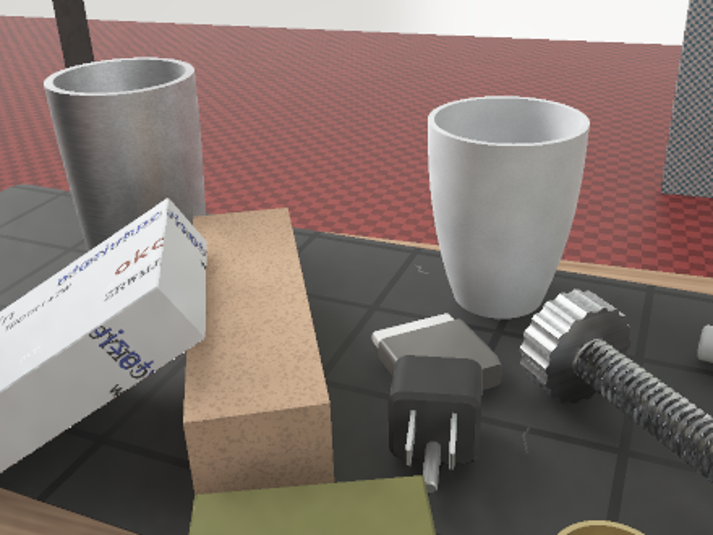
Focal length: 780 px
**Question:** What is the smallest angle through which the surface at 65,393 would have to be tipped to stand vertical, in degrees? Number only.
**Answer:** 0

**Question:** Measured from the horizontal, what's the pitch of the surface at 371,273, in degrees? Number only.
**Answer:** 0

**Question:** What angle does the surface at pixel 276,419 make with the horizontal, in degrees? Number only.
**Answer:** 89

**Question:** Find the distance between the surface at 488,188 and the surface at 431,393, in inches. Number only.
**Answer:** 3.4

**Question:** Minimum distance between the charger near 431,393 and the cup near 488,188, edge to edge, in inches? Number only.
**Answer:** 2.4

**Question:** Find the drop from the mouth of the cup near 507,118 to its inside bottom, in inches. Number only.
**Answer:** 3.0

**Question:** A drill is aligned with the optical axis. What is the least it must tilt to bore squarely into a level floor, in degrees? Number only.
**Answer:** 61

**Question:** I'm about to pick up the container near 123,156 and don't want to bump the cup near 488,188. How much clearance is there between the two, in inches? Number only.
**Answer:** 4.5

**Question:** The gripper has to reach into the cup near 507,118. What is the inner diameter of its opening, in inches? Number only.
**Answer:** 2.3

